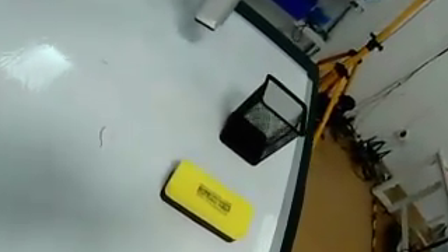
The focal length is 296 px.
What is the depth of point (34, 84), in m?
0.314
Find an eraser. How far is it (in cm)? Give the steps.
Position in the image: (209, 201)
Edges: (169, 175), (248, 229)
Size in pixels = sqrt((248 - 169)**2 + (229 - 175)**2) = 96 px
Physical size ~ 11.4 cm
Depth = focal length * physical size / size in pixels = 296 * 11.4 / 96 = 35.1 cm
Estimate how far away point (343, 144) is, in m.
2.388
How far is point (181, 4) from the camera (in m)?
0.565
